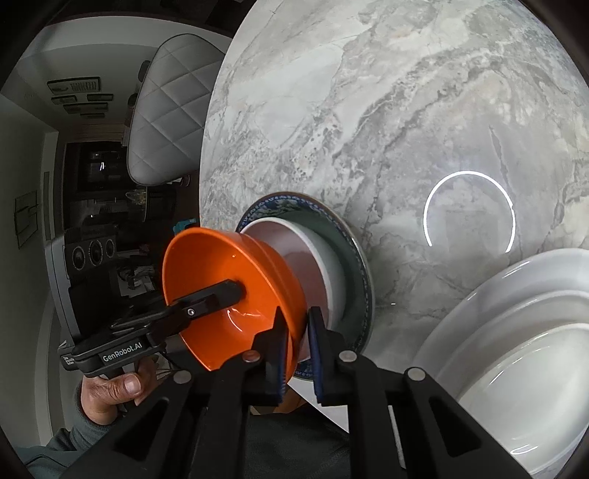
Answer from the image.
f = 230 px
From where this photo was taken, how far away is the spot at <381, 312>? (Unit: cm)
about 16.7 centimeters
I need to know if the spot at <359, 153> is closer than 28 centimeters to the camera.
yes
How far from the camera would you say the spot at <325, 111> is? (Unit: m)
about 0.180 meters
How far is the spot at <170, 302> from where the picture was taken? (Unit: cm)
about 14.1 centimeters
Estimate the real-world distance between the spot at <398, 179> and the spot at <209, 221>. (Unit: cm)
about 30.4 centimeters
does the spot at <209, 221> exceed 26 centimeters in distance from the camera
yes
